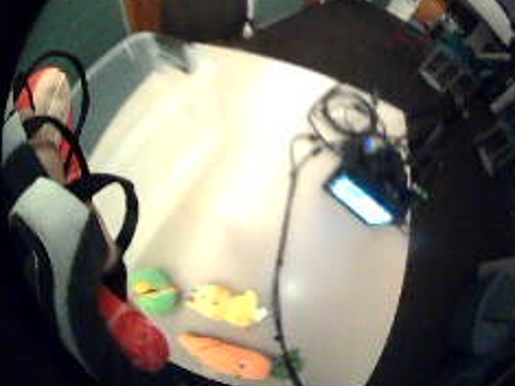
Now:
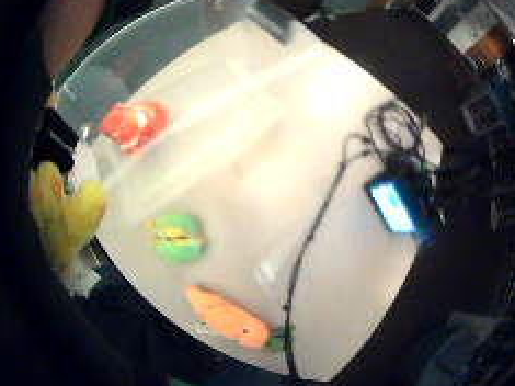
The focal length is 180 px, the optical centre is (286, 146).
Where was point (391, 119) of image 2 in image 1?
[336, 106]
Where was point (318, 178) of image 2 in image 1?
[270, 195]
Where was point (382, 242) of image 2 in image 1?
[364, 238]
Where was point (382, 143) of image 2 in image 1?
[332, 135]
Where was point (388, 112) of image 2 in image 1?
[333, 101]
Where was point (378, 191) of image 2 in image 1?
[337, 188]
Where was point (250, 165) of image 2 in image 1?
[198, 201]
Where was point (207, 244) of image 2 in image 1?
[180, 291]
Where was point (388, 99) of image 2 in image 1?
[330, 87]
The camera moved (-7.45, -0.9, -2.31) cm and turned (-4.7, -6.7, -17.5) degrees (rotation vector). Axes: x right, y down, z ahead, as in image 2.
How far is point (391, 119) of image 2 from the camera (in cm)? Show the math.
Same point in image 1: (336, 106)
Lens distortion: too large to triangulate
Estimated depth: about 39.6 cm
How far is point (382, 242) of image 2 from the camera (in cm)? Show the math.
Same point in image 1: (364, 238)
Lens distortion: too large to triangulate
Estimated depth: about 30.0 cm
